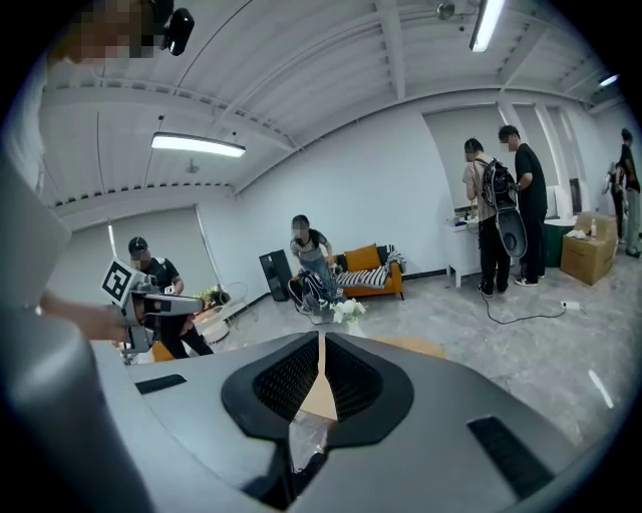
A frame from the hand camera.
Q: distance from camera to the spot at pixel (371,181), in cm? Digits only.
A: 211.4
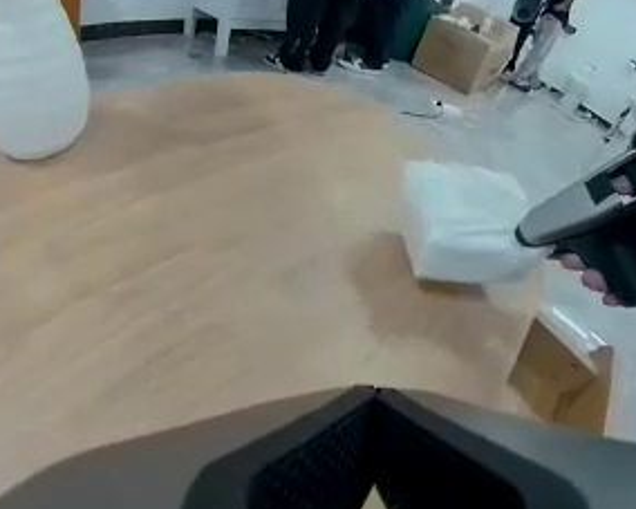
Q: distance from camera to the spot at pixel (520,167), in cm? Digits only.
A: 164.2
